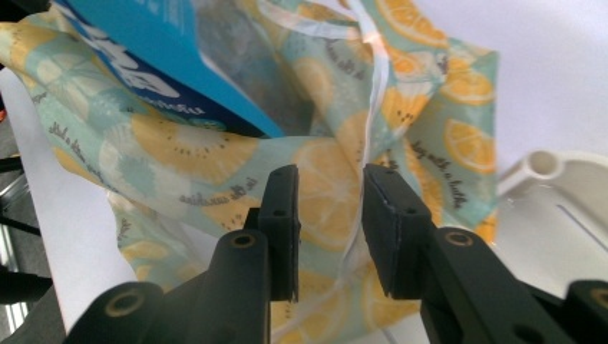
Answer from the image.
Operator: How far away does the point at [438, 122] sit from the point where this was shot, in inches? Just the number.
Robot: 6.0
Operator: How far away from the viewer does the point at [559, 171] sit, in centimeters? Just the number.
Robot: 14.6
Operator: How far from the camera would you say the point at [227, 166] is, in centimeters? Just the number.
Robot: 12.5
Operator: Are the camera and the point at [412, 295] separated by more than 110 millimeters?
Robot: no
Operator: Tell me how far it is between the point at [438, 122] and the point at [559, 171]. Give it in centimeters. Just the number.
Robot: 6.0
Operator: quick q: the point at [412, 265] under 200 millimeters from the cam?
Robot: yes
